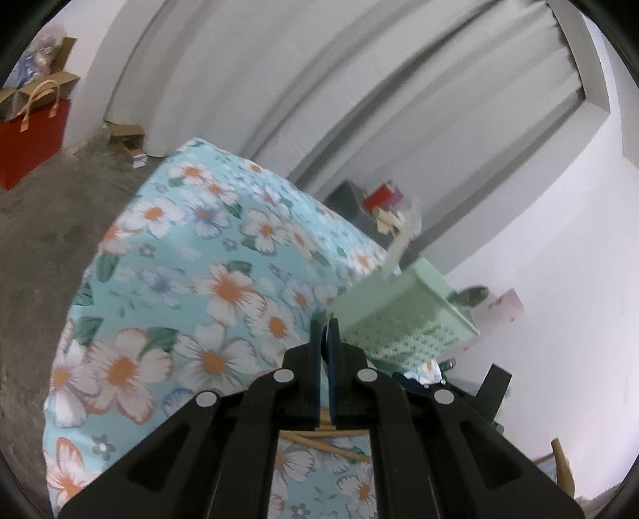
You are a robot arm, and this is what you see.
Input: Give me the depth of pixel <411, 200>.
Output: about 136.9 cm
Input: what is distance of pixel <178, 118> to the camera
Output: about 79.9 cm
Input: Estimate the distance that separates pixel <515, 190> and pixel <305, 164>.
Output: about 122.7 cm
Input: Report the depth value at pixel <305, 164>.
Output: about 107.4 cm
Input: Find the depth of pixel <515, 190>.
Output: about 105.0 cm
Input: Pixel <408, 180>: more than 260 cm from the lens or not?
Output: no
